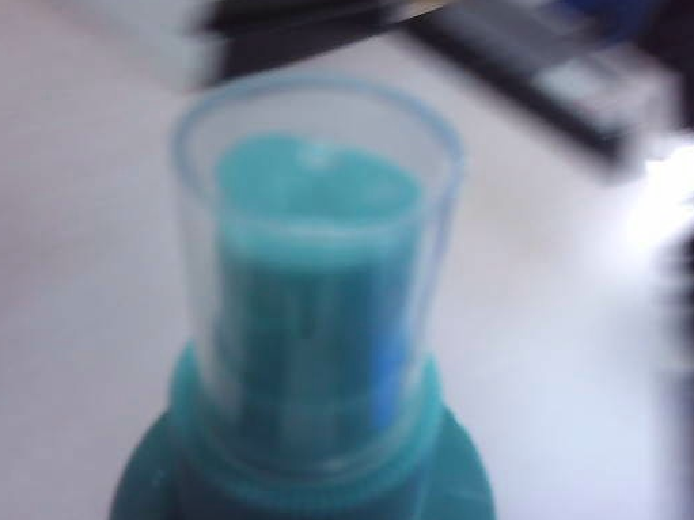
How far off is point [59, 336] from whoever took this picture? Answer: About 8.2 inches from the camera.
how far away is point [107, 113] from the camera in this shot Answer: It's 12.4 inches away.
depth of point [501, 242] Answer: It's roughly 15.9 inches from the lens.
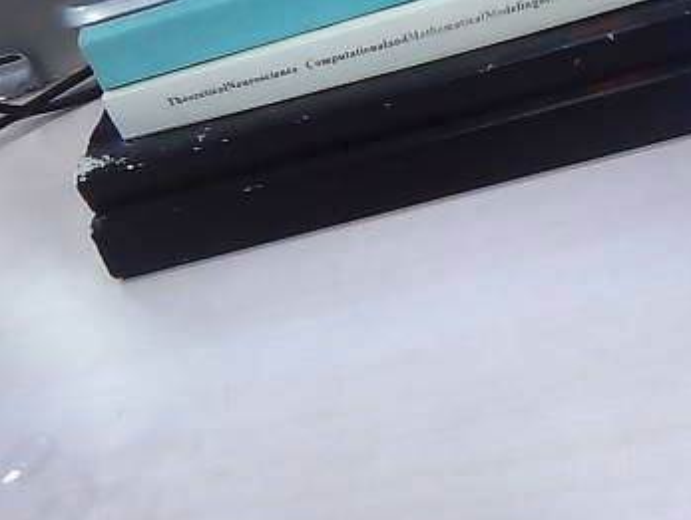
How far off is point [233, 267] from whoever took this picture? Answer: About 15.6 inches from the camera.
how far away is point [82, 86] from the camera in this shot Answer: It's 24.2 inches away.
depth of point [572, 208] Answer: It's roughly 13.8 inches from the lens.
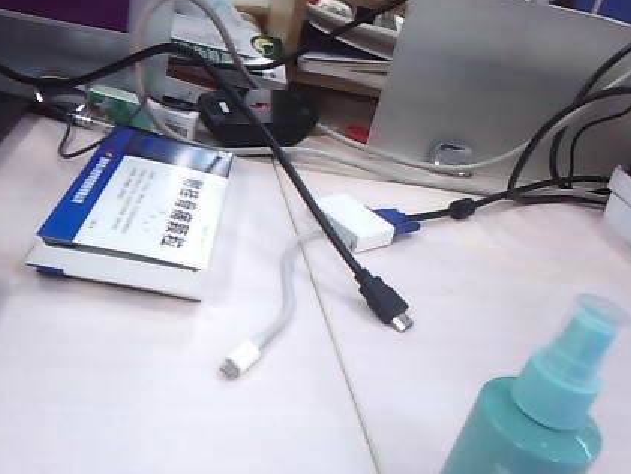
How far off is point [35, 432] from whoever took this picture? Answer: About 11.1 inches from the camera.
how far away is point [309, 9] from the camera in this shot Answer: It's 27.2 inches away.
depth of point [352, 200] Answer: It's roughly 21.4 inches from the lens.
